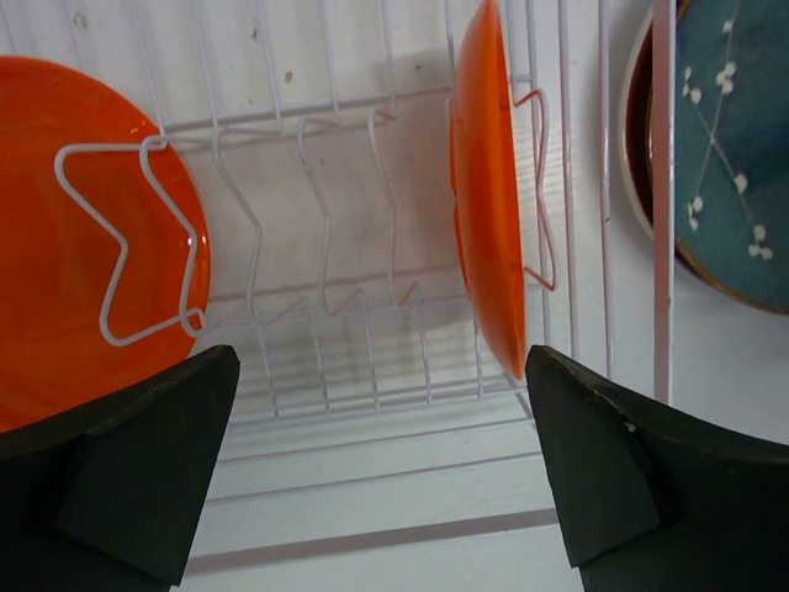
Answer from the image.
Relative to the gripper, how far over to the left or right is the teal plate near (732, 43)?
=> Approximately 6.9 inches to the right.
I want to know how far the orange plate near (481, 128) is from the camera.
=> Somewhere near 5.5 inches.
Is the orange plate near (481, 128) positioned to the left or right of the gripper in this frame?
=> Right!
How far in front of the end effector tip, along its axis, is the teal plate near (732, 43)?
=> About 6.8 inches.
